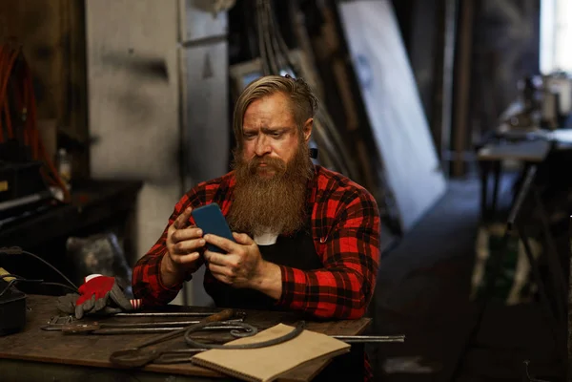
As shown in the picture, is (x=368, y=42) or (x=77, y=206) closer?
(x=77, y=206)

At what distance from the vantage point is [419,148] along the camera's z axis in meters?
9.34

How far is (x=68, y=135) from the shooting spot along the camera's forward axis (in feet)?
16.5

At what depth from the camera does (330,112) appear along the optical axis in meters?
7.89

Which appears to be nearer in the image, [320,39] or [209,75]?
[209,75]

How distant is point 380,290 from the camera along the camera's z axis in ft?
20.8

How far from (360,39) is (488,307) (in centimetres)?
322

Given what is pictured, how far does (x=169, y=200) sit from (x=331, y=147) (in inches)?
54.6

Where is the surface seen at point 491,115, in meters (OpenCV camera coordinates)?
(2.75, -1.01, 11.65)

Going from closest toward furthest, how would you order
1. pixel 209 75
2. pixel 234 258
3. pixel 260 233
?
pixel 234 258, pixel 260 233, pixel 209 75

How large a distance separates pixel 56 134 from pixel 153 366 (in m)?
2.65

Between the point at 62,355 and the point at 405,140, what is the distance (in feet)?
22.6

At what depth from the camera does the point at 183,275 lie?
276 centimetres

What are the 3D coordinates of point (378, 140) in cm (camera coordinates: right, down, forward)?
(85, -46, 798)

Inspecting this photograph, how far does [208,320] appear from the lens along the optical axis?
255 cm

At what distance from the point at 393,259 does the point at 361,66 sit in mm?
1868

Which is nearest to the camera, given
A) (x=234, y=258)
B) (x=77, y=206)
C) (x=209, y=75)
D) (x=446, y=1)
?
(x=234, y=258)

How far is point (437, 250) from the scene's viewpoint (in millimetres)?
7520

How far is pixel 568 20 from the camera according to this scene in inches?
467

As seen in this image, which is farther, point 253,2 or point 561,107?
point 561,107

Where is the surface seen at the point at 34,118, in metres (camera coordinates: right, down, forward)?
(-1.25, -0.36, 4.34)

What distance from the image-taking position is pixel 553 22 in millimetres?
11812

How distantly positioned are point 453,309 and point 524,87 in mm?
3665
